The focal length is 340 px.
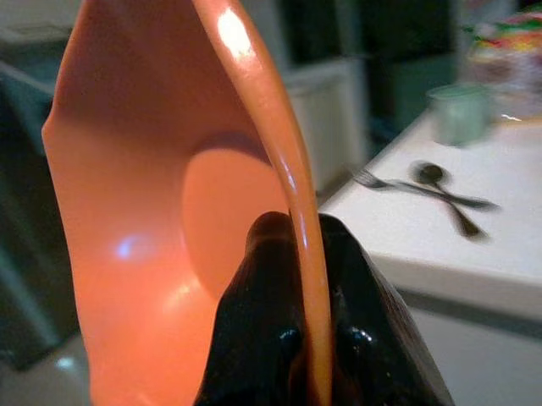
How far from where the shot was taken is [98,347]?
7.24 inches

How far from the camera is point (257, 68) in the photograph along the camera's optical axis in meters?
0.06

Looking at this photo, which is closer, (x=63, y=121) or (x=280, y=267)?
(x=280, y=267)

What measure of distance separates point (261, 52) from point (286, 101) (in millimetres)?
10

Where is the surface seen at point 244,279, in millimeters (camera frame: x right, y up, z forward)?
(-5, -15, 64)

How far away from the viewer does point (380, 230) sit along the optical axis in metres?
0.36

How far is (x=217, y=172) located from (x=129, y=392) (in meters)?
0.12

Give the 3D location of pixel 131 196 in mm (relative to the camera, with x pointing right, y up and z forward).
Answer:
(-75, 2, 184)

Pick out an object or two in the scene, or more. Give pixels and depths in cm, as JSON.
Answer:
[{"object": "fork", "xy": [385, 183], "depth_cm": 46.0}, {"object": "spoon", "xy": [439, 186], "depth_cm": 41.7}]

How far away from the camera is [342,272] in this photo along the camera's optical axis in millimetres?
64

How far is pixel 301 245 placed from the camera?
0.06m

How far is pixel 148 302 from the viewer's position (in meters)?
0.19

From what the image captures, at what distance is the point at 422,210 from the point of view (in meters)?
0.38

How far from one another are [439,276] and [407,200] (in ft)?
0.45

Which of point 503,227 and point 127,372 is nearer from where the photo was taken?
point 127,372

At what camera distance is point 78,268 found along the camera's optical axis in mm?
189

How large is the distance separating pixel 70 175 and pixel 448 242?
0.998 ft

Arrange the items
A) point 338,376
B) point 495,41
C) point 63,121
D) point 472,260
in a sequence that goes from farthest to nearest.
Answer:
point 495,41 → point 472,260 → point 63,121 → point 338,376
